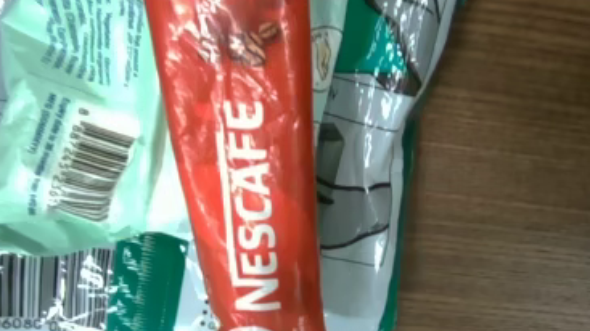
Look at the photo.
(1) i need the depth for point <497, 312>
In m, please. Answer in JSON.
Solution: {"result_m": 0.16}
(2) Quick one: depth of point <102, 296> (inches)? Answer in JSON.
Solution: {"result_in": 6}
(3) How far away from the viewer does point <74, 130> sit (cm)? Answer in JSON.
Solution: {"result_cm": 12}
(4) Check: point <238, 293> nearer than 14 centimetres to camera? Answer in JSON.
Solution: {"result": true}
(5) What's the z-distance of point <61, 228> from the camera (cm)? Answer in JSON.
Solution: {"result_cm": 12}
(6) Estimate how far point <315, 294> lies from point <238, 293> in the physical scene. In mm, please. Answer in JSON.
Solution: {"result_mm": 17}
